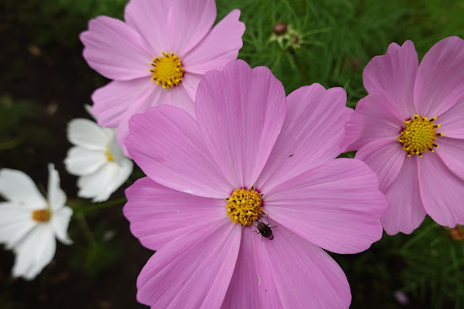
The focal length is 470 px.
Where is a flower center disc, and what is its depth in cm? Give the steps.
Pixel: (419, 135)
Edges: (406, 152), (435, 116)
Apparent size = sqrt((435 - 406)^2 + (152 - 116)^2) = 46 px
Actual size: about 1.5 cm
Distance from the camera = focal length * actual size / apparent size = 470 * 1.5 / 46 = 15.3 cm
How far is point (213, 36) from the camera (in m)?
0.162
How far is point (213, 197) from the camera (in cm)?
14.7
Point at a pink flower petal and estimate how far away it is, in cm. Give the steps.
Pixel: (241, 118)
Edges: (240, 61), (241, 186)
Apparent size = sqrt((241 - 240)^2 + (186 - 61)^2) = 125 px
Actual size: about 3.7 cm
Distance from the camera = focal length * actual size / apparent size = 470 * 3.7 / 125 = 13.9 cm
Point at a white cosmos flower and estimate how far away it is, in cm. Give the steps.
Pixel: (95, 159)
Edges: (79, 118), (109, 196)
Apparent size = sqrt((109 - 79)^2 + (196 - 118)^2) = 84 px
Actual size: about 3.9 cm
Distance from the camera = focal length * actual size / apparent size = 470 * 3.9 / 84 = 21.8 cm
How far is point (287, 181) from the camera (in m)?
0.143
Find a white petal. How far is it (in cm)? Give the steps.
Pixel: (35, 252)
Edges: (20, 275), (50, 224)
Apparent size = sqrt((50 - 20)^2 + (275 - 224)^2) = 59 px
Actual size: about 3.0 cm
Distance from the camera = focal length * actual size / apparent size = 470 * 3.0 / 59 = 23.9 cm
